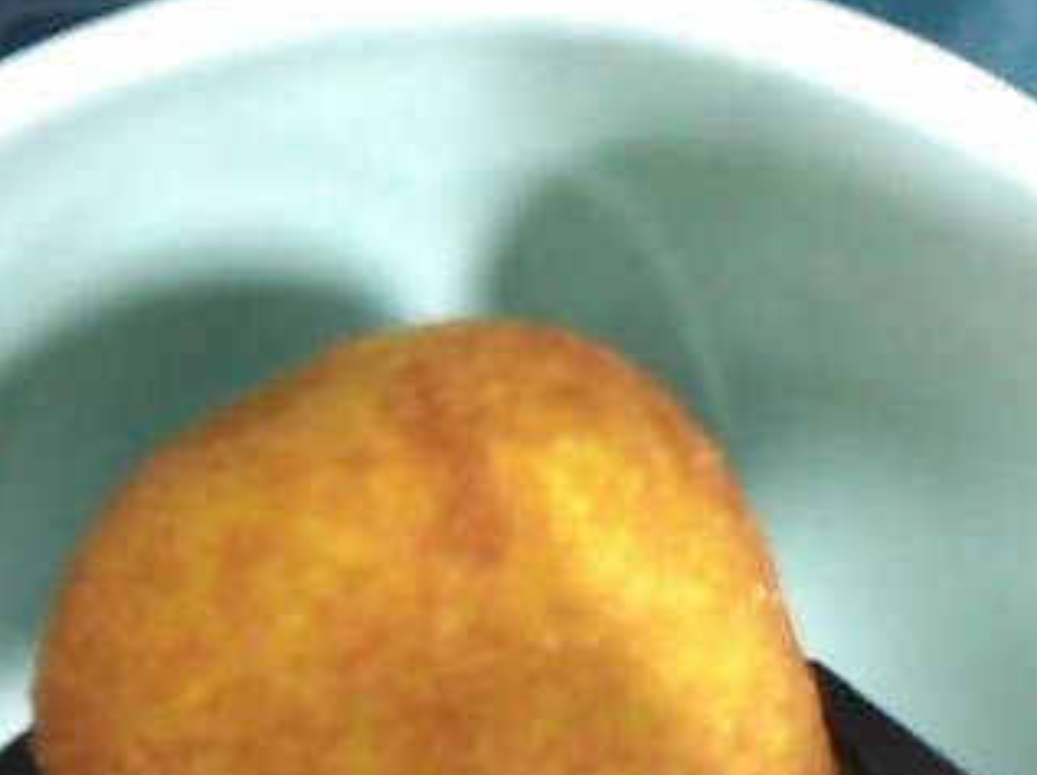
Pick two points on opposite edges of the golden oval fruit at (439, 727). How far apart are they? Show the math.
Real span ≈ 5.0 cm
Edges: (37, 727), (826, 727)
Span in pixels = 826 − 37 = 789 px
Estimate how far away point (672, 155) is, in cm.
10.5
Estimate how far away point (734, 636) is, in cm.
8.9
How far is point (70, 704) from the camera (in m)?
0.091
